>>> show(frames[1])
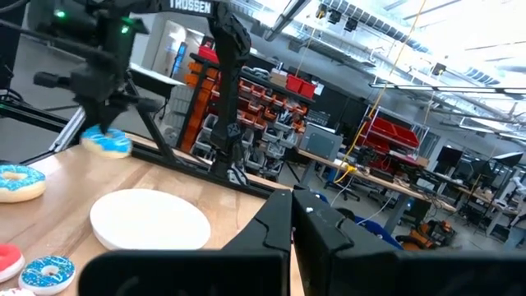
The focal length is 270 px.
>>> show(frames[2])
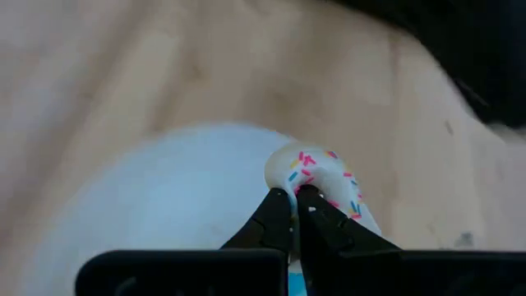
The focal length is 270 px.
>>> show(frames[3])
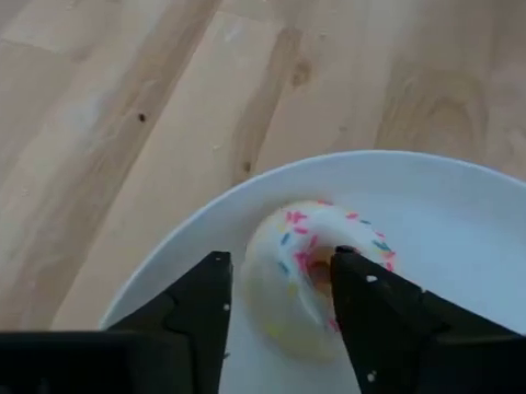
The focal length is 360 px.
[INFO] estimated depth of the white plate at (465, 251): 11 centimetres.
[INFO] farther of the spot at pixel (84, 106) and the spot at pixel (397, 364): The spot at pixel (84, 106).
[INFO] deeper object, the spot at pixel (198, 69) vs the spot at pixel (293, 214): The spot at pixel (198, 69).
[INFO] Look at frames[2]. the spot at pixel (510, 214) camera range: 24 centimetres.
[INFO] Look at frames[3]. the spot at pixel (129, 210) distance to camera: 12 centimetres.
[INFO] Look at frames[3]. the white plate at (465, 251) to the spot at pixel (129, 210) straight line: 11 centimetres.
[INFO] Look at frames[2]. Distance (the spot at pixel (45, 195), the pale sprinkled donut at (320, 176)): 15 centimetres.
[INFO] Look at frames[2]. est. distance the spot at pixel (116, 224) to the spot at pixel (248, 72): 14 centimetres.
